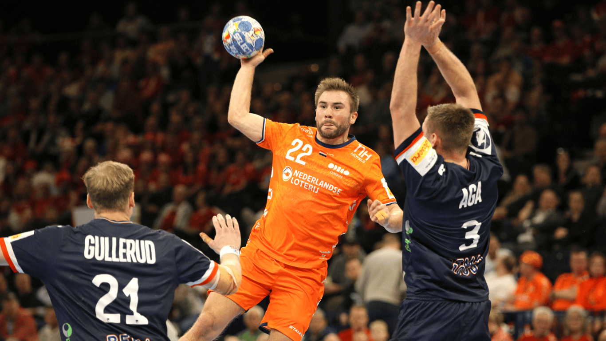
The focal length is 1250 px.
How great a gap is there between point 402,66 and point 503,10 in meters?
24.6

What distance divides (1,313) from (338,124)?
43.5ft

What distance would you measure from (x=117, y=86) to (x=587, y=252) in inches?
885

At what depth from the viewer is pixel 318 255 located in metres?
11.2

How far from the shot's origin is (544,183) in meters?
22.7

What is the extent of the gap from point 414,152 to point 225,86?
2804 cm

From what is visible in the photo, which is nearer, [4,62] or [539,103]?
[539,103]

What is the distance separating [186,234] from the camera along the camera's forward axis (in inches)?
1024

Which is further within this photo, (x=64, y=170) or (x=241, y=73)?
(x=64, y=170)

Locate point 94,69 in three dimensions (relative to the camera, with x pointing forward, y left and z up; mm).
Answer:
(42312, 7048, 3400)

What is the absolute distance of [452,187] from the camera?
8.58 metres

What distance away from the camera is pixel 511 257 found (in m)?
19.7

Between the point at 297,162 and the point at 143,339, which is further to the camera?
the point at 297,162

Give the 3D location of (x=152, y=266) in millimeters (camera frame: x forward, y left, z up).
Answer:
(7793, 939, -596)

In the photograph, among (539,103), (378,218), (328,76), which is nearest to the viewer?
(378,218)

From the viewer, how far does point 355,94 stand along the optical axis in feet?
37.9

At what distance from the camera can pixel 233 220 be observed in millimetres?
8992

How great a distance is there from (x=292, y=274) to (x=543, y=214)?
11.5 meters

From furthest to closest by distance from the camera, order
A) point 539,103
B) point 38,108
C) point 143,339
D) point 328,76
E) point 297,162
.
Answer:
point 38,108 → point 328,76 → point 539,103 → point 297,162 → point 143,339

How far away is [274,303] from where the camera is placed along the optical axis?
35.7 feet

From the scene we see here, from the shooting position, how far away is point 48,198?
110ft

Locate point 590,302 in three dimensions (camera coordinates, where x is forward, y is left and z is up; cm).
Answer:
(1844, -424, -195)

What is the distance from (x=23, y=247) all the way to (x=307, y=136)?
183 inches
